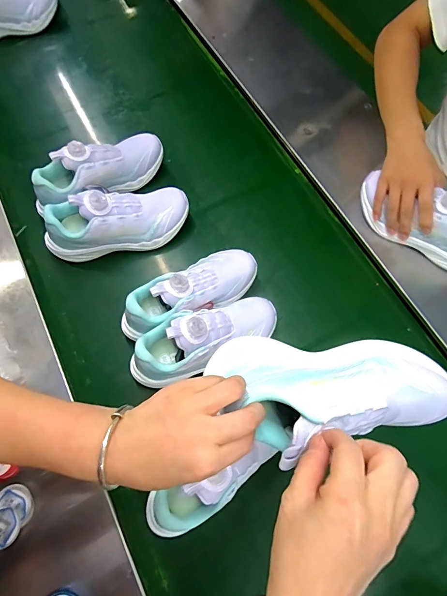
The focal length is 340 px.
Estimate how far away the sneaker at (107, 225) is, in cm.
62.3
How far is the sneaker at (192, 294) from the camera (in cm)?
57.3
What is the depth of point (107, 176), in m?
0.611
